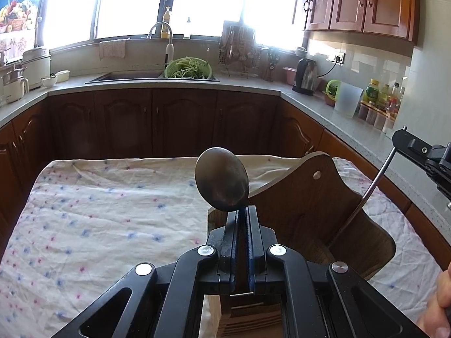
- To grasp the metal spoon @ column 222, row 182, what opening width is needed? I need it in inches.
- The width of the metal spoon @ column 222, row 182 is 1.1 in.
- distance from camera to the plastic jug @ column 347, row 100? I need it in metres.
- From where the picture was taken, the plastic jug @ column 347, row 100 is about 0.837 m away.
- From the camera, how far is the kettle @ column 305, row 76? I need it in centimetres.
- Seen from the camera, the kettle @ column 305, row 76 lies at a depth of 113.9 cm.
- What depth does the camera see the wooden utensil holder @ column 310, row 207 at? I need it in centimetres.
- The z-distance from the camera to the wooden utensil holder @ column 310, row 207 is 14.4 cm.
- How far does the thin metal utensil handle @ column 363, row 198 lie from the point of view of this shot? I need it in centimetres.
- The thin metal utensil handle @ column 363, row 198 is at a depth of 15.9 cm.
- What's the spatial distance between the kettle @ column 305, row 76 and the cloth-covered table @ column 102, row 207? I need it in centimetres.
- Between the kettle @ column 305, row 76 and the cloth-covered table @ column 102, row 207, the distance is 123.6 cm.
